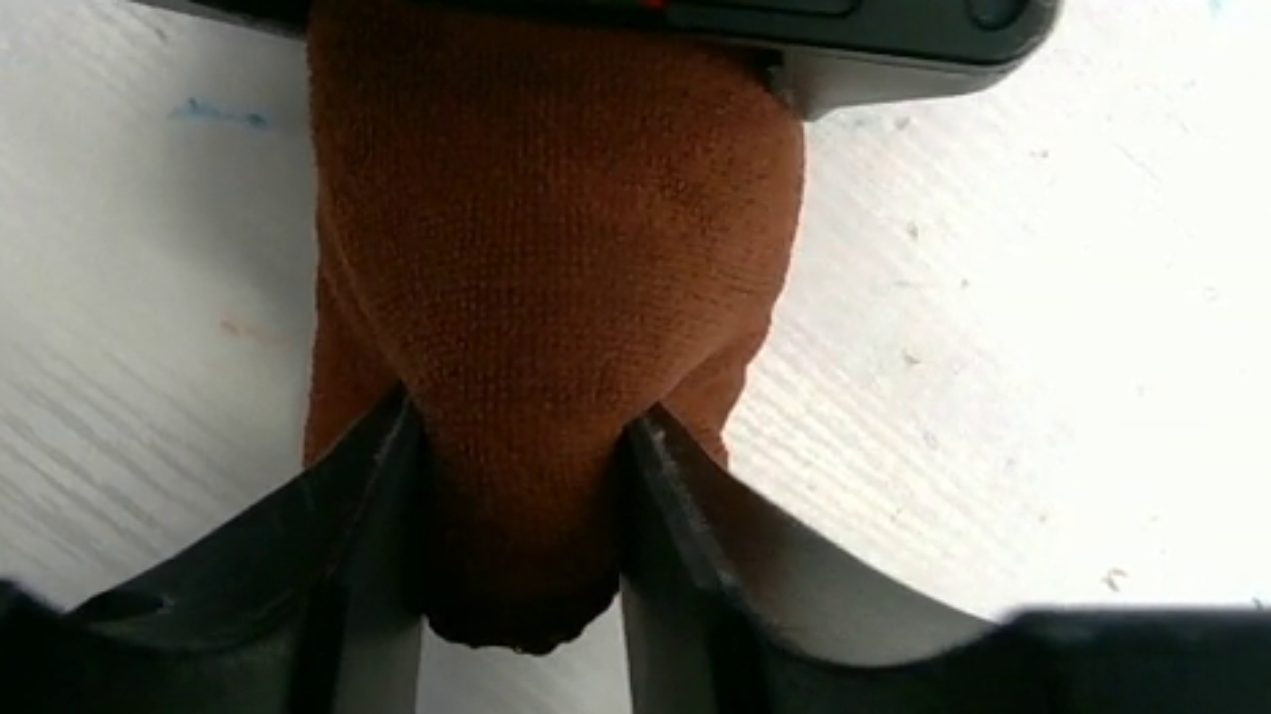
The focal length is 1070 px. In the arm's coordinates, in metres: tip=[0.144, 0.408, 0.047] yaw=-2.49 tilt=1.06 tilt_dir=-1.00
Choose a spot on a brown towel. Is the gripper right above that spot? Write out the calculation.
Brown towel: pixel (560, 210)
Going straight down, the gripper lands at: (522, 411)
Error right in the image ≈ -0.001 m
Error up in the image ≈ 0.021 m
Image right, in the arm's axes = (cos(yaw), sin(yaw)) = (cos(-2.49), sin(-2.49)) = (-0.795, -0.606)
Image up, in the arm's axes = (-sin(yaw), cos(yaw)) = (0.606, -0.795)
Move = error right · image right + error up · image up = -0.001 · (-0.795, -0.606) + 0.021 · (0.606, -0.795) = (0.014, -0.016) m
Target = tip + move = (0.144, 0.408) + (0.014, -0.016) = (0.158, 0.392) m
Length of the move = √(0.014² + (-0.016)²) = 0.021 m
Lined up (within 0.02 m)? 0.021 ≥ 0.02, so no
